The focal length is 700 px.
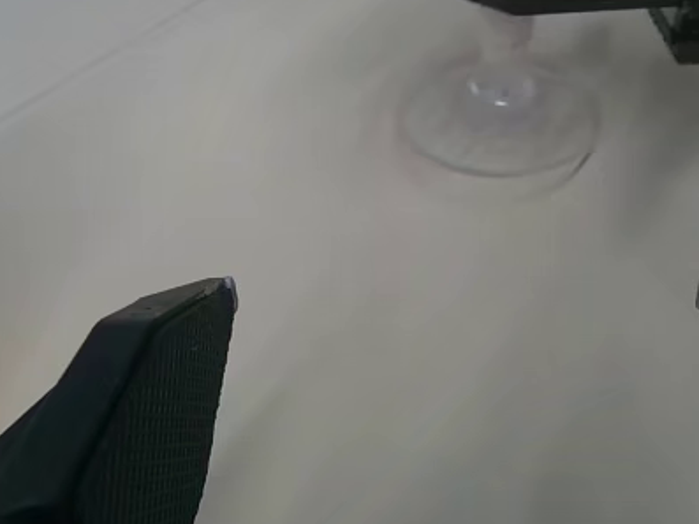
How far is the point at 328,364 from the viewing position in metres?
0.181

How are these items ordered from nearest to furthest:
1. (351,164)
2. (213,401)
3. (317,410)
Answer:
(213,401) < (317,410) < (351,164)

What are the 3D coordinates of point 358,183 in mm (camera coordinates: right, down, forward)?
(3, -25, 221)

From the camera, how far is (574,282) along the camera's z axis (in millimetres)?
189

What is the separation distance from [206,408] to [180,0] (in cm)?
24.7

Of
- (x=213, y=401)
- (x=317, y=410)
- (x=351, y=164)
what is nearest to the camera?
(x=213, y=401)

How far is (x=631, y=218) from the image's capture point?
0.200 metres

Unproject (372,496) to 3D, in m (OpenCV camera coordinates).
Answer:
(0.006, 0.053, 0.159)

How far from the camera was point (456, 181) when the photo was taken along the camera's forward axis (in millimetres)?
217

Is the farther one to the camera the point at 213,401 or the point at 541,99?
the point at 541,99

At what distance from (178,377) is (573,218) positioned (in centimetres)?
15.1

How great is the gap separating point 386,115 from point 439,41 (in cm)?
4.6

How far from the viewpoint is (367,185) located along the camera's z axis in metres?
0.220

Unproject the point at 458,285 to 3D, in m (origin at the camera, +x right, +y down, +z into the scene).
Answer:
(0.031, 0.007, 0.193)

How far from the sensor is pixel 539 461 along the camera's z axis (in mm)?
159

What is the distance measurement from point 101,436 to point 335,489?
4.08 inches

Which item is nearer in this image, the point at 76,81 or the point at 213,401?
the point at 213,401

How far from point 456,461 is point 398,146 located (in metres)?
0.109

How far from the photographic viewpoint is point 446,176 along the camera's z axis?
0.219 m

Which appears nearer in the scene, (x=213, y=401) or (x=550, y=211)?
(x=213, y=401)

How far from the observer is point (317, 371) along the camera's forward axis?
179 millimetres

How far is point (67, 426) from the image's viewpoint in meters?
0.066

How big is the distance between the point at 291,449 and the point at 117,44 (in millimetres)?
189
